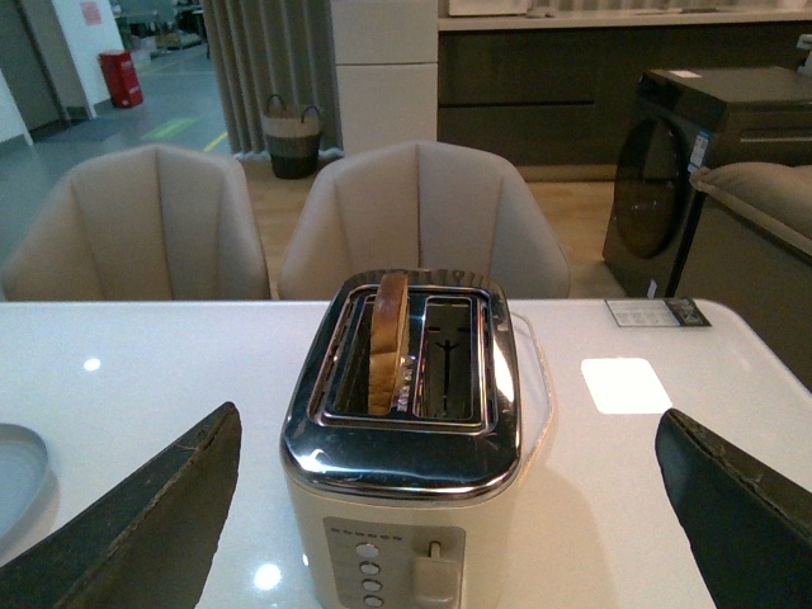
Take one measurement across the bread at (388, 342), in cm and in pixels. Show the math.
Actual span ≈ 2.6 cm
Endpoints: (371, 342), (406, 344)
Span in the image = √((406 - 371)² + (344 - 342)²) = 35 px
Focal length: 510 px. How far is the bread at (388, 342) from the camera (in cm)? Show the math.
Depth = focal length · actual span / span in the image = 510 · 2.6 / 35 = 37.9 cm
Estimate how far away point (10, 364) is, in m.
0.669
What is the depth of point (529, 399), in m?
0.595
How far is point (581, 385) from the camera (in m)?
0.619
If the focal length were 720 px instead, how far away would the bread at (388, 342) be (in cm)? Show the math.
Depth = focal length · actual span / span in the image = 720 · 2.6 / 35 = 53.5 cm
